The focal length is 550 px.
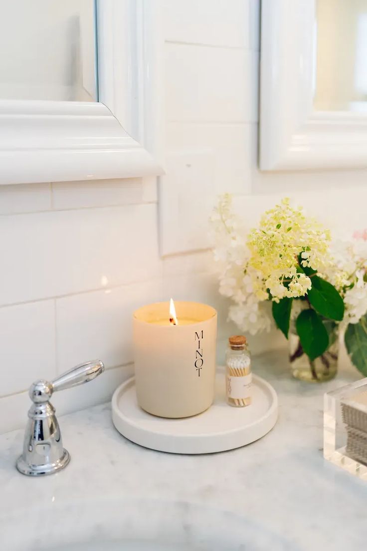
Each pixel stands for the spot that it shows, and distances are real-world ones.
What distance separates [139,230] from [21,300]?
0.18 metres

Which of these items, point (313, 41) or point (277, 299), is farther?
point (313, 41)

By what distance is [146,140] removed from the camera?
27.0 inches

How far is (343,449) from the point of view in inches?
23.1

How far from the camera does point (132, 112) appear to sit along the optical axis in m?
0.67

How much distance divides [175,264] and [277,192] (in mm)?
214

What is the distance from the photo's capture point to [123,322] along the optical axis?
0.74m

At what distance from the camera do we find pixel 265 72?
803 mm

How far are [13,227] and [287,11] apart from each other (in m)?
0.50

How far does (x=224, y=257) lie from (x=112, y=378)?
22cm

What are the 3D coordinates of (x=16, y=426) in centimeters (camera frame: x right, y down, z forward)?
(-20, 18, 66)

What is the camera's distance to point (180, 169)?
75cm

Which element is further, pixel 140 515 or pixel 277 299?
pixel 277 299

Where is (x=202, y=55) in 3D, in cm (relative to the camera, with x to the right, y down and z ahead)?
(3, -30, 75)

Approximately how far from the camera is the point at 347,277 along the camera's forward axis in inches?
29.6

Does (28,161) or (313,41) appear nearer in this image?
(28,161)

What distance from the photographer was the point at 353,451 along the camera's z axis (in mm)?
580

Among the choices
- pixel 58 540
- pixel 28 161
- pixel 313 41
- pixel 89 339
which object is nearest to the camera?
pixel 58 540

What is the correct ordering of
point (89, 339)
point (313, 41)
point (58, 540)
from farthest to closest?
point (313, 41) → point (89, 339) → point (58, 540)

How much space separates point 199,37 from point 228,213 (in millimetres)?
239

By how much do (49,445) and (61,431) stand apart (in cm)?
9

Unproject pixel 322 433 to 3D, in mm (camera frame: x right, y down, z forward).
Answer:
(161, 183, 643)

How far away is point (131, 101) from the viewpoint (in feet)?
2.21
